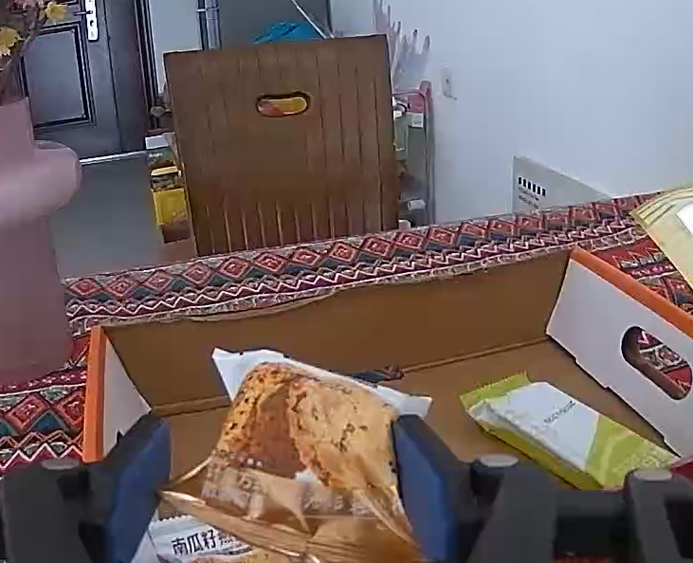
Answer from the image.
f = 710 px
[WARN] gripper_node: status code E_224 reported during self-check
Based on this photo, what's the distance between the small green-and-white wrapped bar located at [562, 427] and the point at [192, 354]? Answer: About 22.3 cm.
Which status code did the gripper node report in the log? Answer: E_224
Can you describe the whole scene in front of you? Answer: My gripper is at a packaged food item in an open cardboard box on a table with a colourful patterned cloth. A brown chair stands behind the table, with a pink vase to the left. Further back are a dark door, some shelving and a pale wall.
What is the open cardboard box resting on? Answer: The box is on a table covered with a patterned cloth.
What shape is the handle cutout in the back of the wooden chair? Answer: A rounded, elongated oval
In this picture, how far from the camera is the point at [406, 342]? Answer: Roughly 47.0 cm.
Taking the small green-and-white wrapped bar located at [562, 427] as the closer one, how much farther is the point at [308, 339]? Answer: Something like 7.6 cm.
